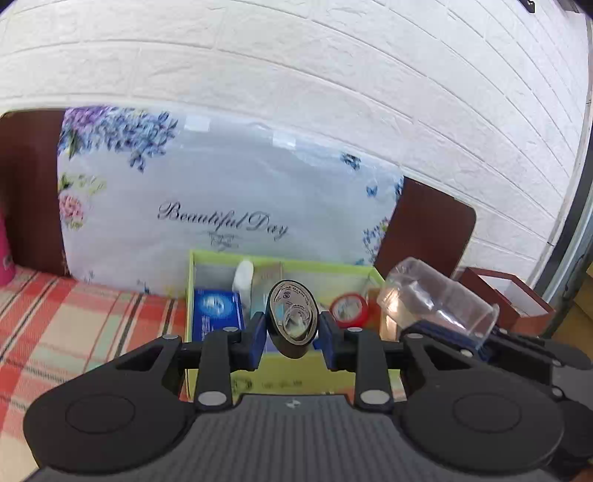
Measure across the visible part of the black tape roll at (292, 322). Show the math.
Real size ≈ 2.7 cm
Edges: (271, 323), (319, 313)
Size in pixels = √((319 - 271)² + (323 - 313)²) = 49 px
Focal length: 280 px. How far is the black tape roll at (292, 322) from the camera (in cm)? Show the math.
Depth = focal length × real size / size in pixels = 280 × 2.7 / 49 = 15.4 cm
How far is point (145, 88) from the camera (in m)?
0.262
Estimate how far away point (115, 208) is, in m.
0.300
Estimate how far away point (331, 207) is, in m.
0.369
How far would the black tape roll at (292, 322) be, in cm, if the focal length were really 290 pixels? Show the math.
Depth = focal length × real size / size in pixels = 290 × 2.7 / 49 = 16.0 cm
